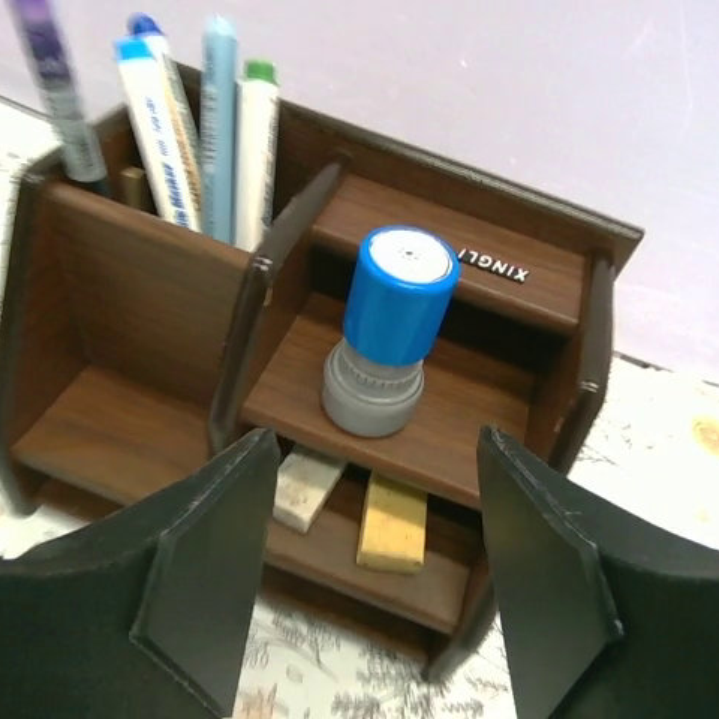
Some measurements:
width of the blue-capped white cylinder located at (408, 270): 2.6 centimeters
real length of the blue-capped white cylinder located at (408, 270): 6.7 centimeters
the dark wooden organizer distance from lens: 21.0 centimeters
